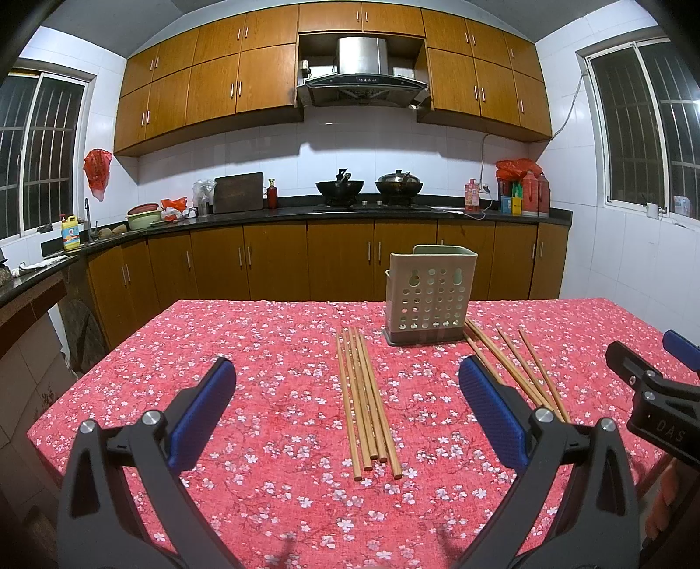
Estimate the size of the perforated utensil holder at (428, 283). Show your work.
Physical size ≈ 15.8 cm
Edges: (429, 343), (432, 245)
Size in pixels = √((432 − 429)² + (343 − 245)²) = 98 px
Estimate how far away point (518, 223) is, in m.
1.500
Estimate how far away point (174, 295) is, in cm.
156.6
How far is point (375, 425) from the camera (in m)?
0.247
